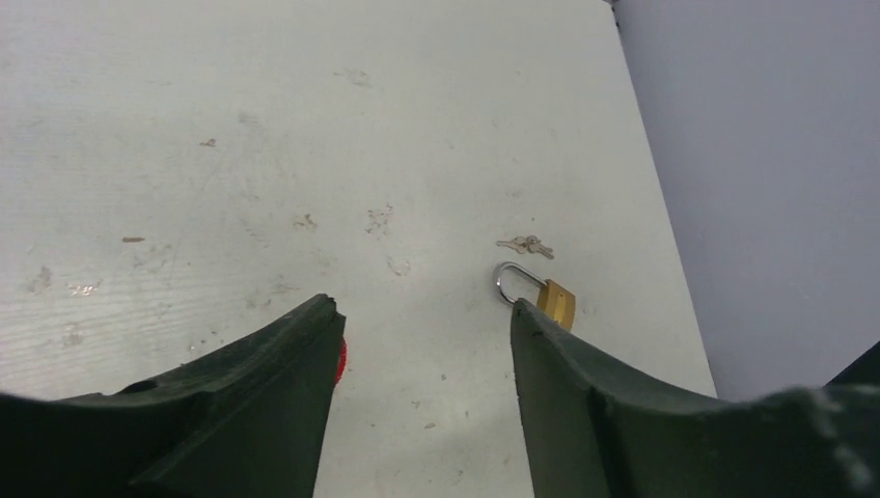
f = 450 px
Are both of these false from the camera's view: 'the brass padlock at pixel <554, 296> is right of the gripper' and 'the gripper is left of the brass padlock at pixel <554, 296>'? no
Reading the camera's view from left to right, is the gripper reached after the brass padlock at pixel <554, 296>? no
